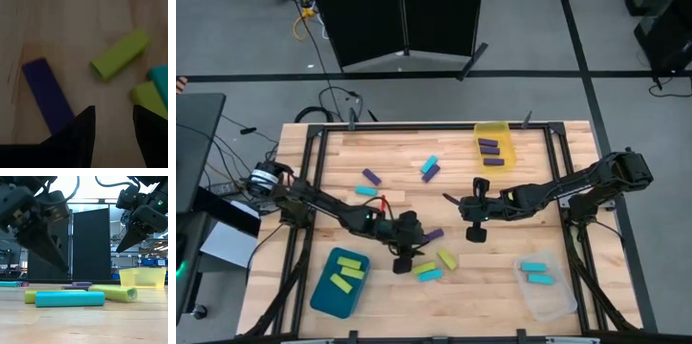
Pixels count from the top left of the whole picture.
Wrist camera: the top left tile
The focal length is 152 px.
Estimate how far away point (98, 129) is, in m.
0.146
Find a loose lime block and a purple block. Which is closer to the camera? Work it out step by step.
Loose lime block: pixel (119, 54), depth ≈ 16.4 cm
Purple block: pixel (46, 95), depth ≈ 13.9 cm
Depths: 13.9 < 16.4
Closer: purple block
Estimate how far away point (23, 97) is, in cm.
14.8
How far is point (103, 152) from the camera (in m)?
0.139
